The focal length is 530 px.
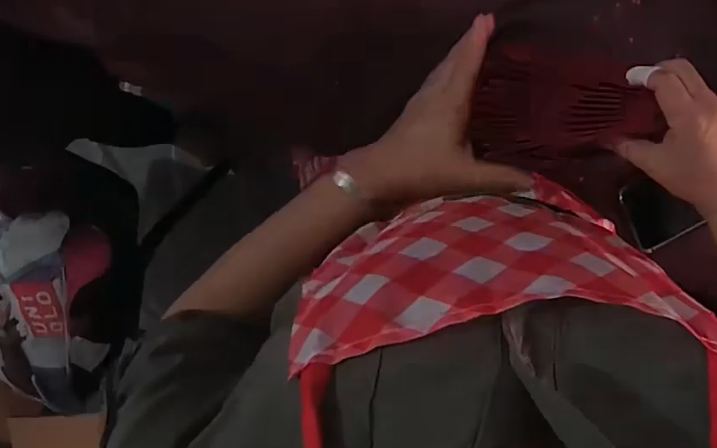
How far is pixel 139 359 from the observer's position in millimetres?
311

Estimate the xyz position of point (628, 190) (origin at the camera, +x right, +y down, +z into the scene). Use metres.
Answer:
(0.276, -0.034, 0.489)

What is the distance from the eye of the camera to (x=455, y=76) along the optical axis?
384 millimetres

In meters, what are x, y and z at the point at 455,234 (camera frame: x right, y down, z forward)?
(0.047, 0.005, 0.250)

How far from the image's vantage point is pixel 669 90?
321 mm

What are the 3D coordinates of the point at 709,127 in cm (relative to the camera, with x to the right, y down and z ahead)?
(25.0, -7.0, 31.3)

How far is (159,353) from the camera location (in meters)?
0.308

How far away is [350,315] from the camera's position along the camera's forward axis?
8.33 inches

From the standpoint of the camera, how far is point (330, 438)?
0.178 meters

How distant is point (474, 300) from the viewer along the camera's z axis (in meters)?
0.194

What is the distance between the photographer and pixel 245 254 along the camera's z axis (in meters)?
0.383

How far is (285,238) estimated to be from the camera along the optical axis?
14.77 inches
